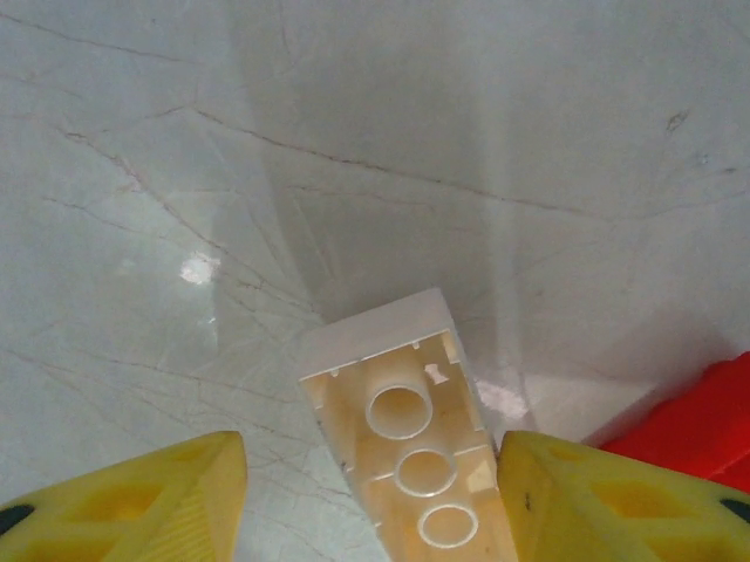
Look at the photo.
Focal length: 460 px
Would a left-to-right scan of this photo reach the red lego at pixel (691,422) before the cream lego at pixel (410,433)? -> no
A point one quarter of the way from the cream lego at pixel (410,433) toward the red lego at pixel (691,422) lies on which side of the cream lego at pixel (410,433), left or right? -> right
